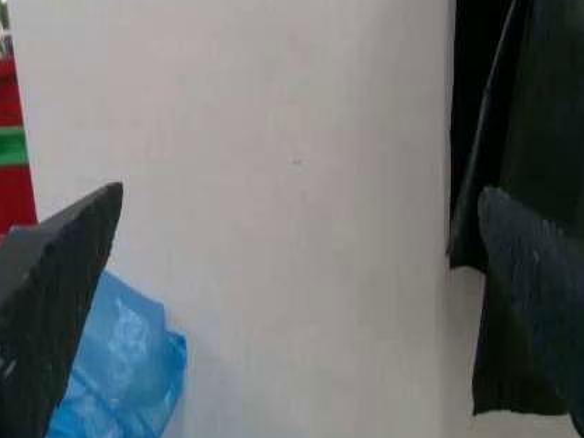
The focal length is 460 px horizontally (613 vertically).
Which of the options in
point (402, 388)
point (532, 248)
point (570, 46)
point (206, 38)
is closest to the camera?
point (532, 248)

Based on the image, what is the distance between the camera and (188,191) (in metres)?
0.466

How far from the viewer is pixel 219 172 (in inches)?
18.24

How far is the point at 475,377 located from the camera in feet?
1.426

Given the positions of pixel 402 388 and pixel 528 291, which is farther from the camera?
pixel 402 388

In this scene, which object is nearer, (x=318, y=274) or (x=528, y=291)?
(x=528, y=291)

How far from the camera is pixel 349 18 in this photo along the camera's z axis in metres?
0.437

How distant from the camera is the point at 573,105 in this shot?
365 millimetres

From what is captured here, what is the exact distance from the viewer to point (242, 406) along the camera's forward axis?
525 mm

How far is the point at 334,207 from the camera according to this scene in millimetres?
479

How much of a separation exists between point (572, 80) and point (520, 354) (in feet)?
0.592

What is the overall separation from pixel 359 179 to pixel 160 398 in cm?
26.7

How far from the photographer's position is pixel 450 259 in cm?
47.0

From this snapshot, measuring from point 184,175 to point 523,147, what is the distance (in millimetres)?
307

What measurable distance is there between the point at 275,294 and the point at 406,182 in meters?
0.164

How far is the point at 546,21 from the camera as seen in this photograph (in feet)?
1.142

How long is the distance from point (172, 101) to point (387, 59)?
21.3cm

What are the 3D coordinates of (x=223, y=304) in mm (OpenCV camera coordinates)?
(-75, 69, 496)

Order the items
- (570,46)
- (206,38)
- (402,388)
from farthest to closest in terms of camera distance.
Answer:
(402,388) > (206,38) > (570,46)

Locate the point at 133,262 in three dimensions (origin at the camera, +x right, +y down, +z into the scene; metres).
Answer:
(-0.170, 0.035, 0.479)

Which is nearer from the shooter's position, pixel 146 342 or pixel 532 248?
pixel 532 248

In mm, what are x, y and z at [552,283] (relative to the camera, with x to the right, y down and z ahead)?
(54, 10, 98)
